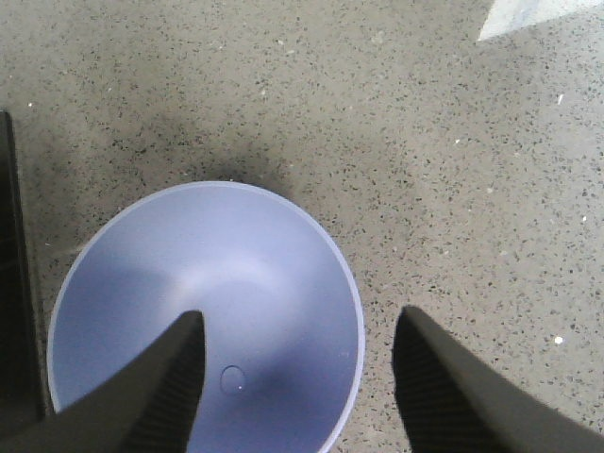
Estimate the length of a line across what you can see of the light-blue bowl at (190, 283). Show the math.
Actual size ≈ 15.1 cm
Opposite edges: (52, 317), (363, 317)
Size in pixels = 363 - 52 = 311 px
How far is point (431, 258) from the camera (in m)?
0.291
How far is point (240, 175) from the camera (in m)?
0.318
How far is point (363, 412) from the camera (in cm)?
27.2
